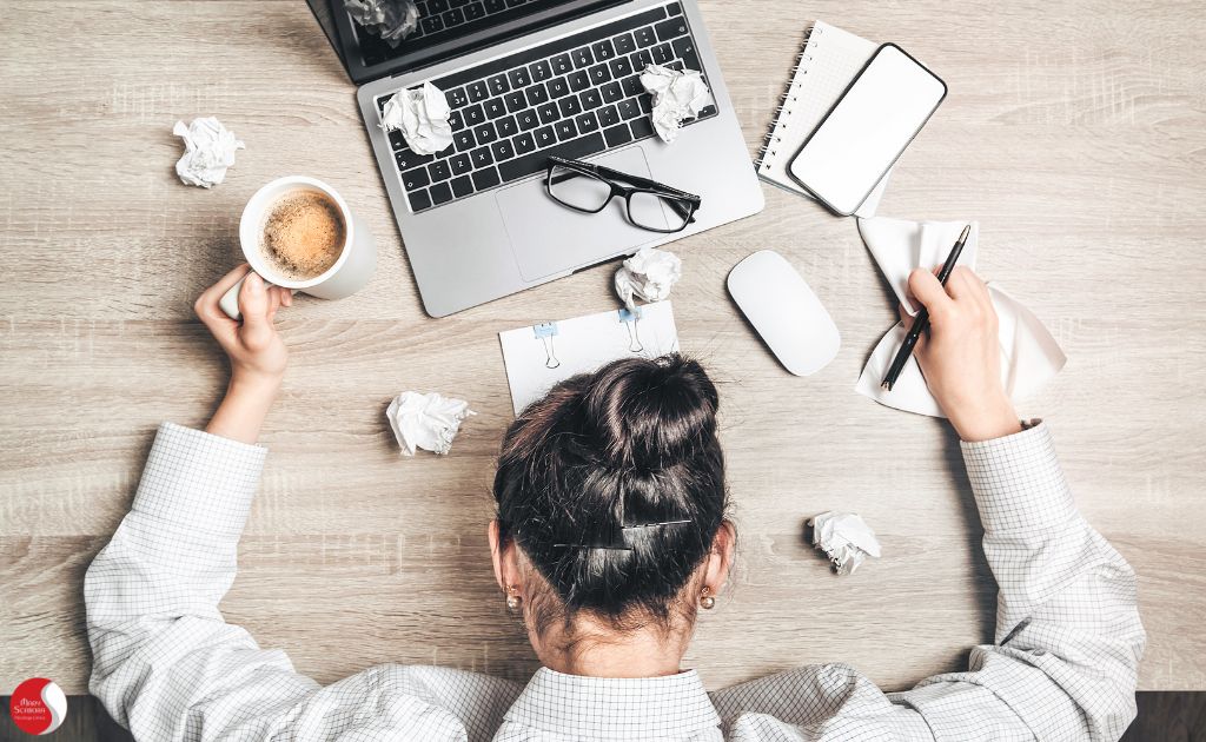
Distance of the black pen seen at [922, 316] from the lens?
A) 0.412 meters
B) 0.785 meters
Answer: B) 0.785 meters
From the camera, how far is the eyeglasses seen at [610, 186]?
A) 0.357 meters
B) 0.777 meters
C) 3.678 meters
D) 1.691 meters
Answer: B) 0.777 meters
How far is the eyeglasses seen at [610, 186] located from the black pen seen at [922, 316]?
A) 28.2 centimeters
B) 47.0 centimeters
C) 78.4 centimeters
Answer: A) 28.2 centimeters
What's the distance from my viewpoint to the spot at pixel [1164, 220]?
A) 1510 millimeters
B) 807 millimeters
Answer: B) 807 millimeters
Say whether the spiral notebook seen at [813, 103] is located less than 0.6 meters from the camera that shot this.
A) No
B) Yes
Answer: A) No
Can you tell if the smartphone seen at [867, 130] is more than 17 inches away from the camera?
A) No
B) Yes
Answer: B) Yes
